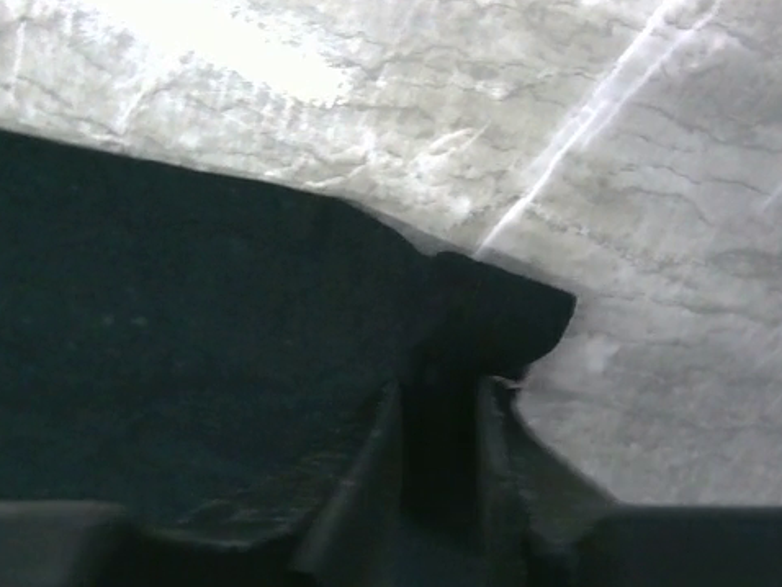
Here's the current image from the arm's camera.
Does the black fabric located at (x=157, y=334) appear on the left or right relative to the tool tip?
left
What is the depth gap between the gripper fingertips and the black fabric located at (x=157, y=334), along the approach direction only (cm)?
approx. 0.8 centimeters
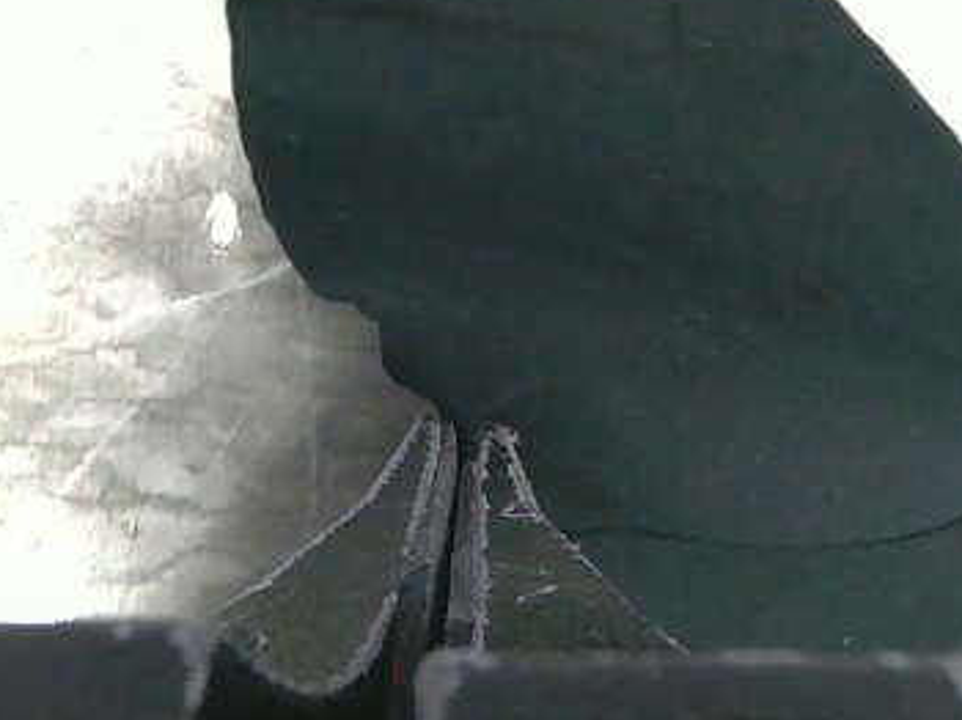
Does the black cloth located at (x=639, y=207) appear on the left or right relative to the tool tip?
right
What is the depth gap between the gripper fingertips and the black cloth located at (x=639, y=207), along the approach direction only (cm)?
approx. 11.1 centimeters
